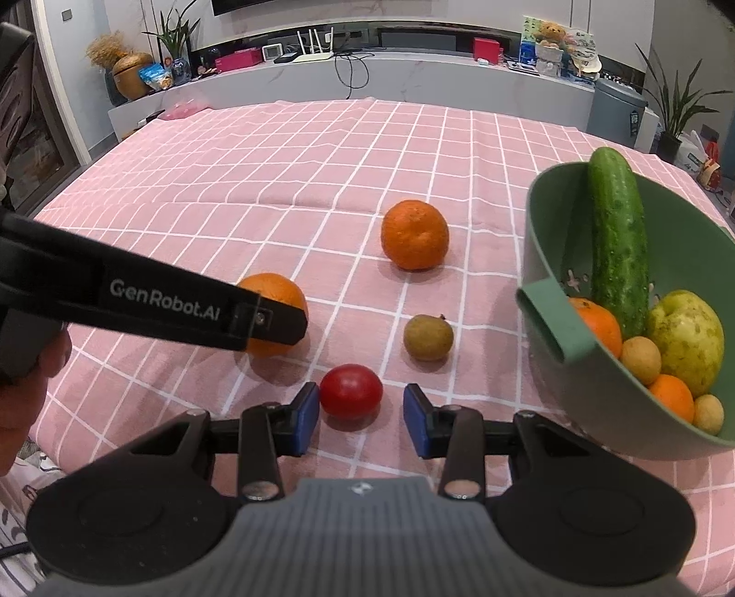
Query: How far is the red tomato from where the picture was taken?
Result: Somewhere near 151mm.
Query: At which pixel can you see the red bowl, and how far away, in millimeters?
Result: I can't find the red bowl in this picture.
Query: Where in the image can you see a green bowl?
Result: <546, 317>
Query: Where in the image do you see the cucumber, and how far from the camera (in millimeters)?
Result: <618, 239>, 146mm
